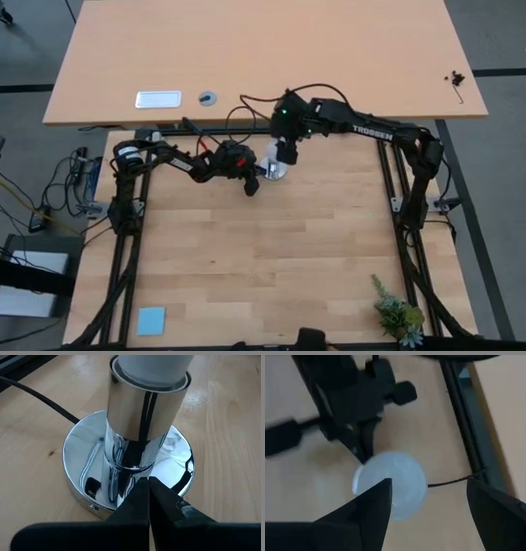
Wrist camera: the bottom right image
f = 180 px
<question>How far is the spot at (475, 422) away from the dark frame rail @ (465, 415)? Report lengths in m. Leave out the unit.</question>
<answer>0.022</answer>
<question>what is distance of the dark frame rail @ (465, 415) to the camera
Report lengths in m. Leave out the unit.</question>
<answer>0.297</answer>
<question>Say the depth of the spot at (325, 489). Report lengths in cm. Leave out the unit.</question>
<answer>26.4</answer>
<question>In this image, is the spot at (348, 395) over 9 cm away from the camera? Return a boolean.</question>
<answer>True</answer>
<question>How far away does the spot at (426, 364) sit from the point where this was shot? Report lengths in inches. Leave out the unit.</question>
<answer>12.5</answer>
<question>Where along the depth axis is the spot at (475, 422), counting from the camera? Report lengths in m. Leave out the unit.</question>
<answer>0.297</answer>
